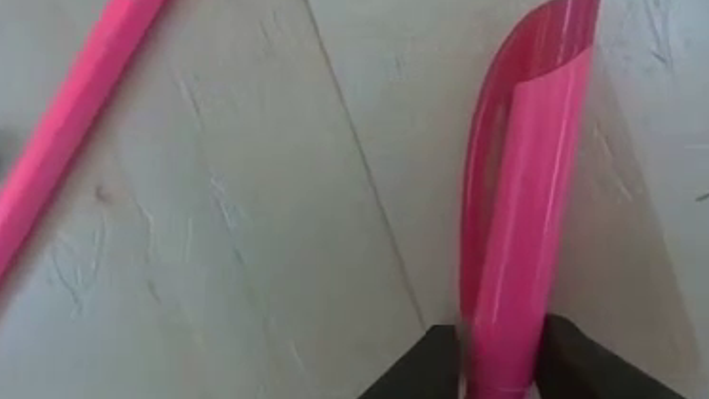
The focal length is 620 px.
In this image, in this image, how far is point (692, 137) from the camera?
8.6 cm

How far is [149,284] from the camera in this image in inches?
4.28

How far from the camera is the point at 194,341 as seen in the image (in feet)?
0.35

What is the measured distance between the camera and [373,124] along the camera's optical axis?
0.317ft

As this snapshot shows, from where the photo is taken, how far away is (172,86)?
0.340ft

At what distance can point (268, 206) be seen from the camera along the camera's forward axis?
0.10 meters

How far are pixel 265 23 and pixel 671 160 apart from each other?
2.55 inches

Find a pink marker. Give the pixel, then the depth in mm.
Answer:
(514,251), 90 mm

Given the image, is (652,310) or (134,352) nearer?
(652,310)

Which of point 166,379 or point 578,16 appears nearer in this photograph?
point 578,16

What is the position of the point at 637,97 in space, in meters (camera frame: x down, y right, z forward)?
(-0.015, 0.042, 0.087)

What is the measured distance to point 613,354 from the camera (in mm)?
86

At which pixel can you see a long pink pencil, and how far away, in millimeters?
(52,175), 109 millimeters

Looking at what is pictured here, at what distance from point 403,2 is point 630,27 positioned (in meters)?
0.03

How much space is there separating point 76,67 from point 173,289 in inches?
1.49

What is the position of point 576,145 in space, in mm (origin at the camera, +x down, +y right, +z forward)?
(-8, 33, 89)

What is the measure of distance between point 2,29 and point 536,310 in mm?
96

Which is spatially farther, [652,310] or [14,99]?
[14,99]

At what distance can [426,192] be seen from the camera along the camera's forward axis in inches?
3.77
